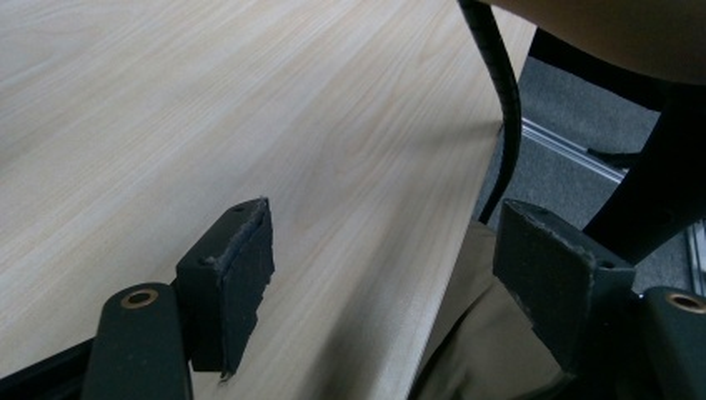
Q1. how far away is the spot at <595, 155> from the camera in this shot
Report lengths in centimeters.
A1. 119.6 cm.

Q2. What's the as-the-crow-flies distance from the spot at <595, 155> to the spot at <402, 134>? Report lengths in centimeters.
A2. 126.3 cm.

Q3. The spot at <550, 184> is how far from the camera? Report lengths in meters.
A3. 1.105 m.

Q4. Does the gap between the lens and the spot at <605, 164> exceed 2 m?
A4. No.

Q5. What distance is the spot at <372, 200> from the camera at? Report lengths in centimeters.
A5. 17.8 cm.

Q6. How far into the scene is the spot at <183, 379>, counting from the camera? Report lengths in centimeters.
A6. 4.9 cm.

